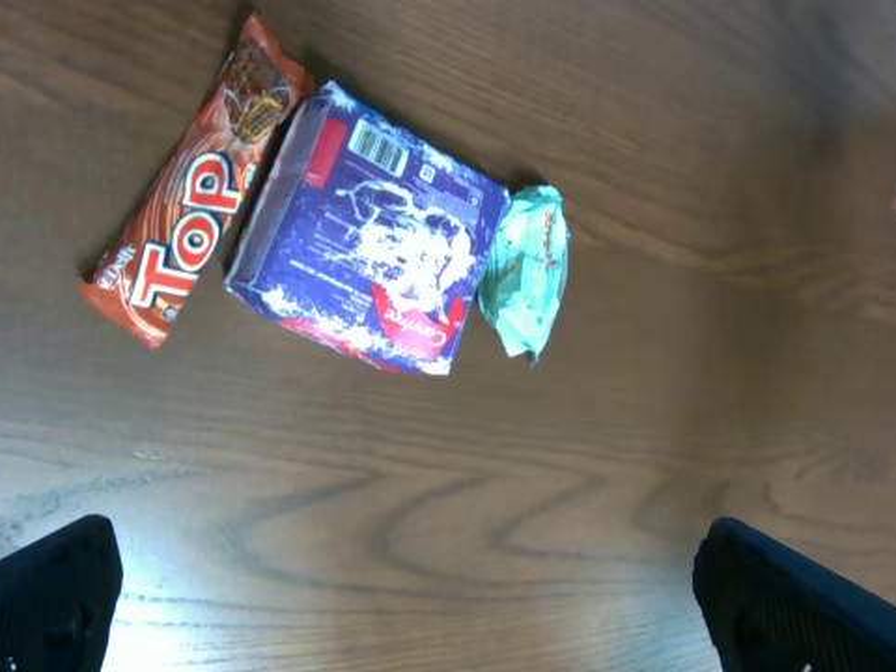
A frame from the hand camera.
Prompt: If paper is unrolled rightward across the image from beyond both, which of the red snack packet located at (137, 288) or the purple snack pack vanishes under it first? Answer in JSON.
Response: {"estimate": "the red snack packet"}

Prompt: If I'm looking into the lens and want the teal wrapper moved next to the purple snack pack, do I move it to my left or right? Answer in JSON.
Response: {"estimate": "right"}

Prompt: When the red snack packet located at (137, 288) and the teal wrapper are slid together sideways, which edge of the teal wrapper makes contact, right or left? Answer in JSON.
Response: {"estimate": "left"}

